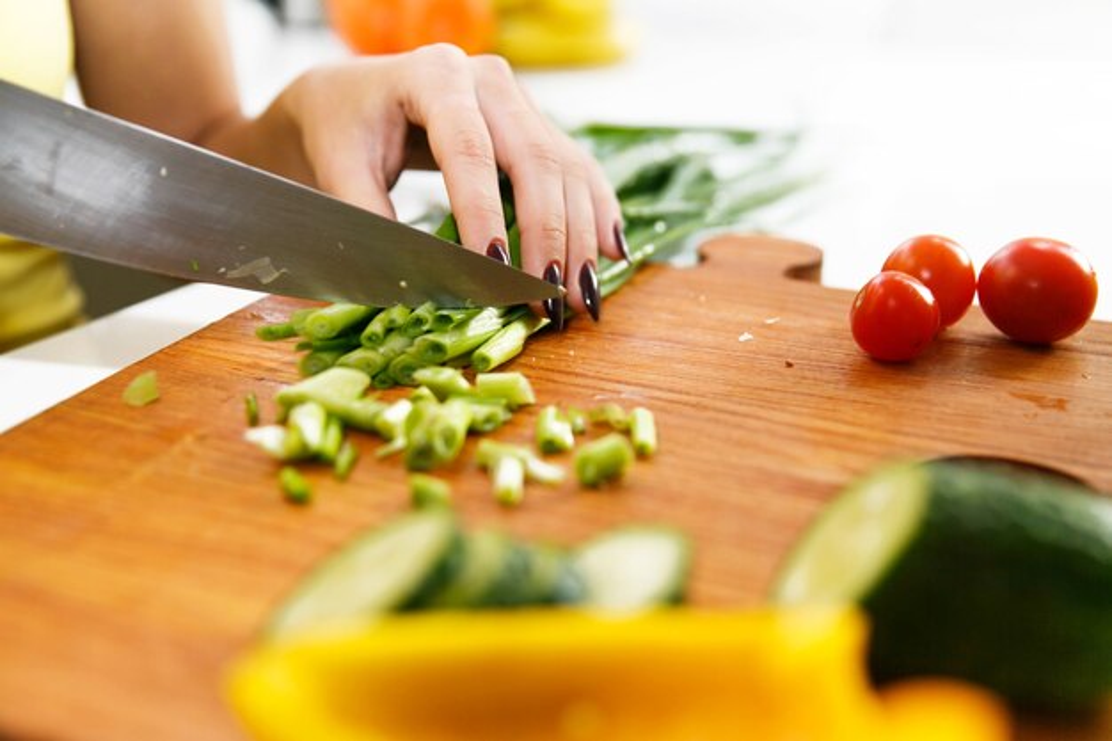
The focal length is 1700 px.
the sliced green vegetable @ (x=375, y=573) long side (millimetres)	42
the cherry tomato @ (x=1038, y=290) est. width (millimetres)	31
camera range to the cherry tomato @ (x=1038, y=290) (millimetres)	490
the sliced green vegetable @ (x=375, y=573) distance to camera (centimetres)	34
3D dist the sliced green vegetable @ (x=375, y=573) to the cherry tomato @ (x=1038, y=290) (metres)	0.24
